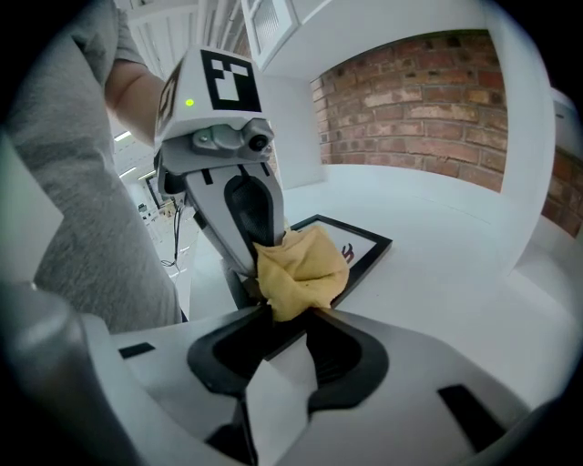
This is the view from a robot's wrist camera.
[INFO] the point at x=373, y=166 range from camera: 0.419 metres.
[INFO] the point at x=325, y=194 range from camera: 0.451 metres.
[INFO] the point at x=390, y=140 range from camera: 0.378 metres.
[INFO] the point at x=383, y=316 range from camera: 0.106 metres.
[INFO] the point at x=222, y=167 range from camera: 0.102 metres.
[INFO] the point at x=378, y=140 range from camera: 0.416 metres.
